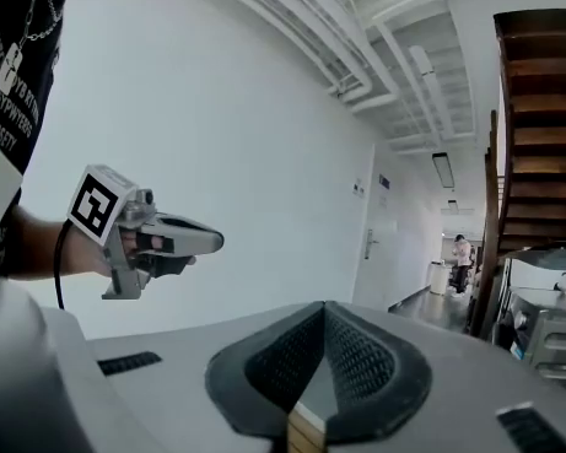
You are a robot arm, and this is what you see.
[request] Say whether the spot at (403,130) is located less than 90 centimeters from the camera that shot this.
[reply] No.
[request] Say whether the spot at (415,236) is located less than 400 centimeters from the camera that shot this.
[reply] Yes.
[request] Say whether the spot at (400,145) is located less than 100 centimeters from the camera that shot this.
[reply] No.
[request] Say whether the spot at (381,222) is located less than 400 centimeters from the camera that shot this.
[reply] Yes.
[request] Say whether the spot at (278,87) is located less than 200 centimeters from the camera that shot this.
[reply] Yes.
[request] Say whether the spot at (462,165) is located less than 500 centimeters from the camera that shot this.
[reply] Yes.
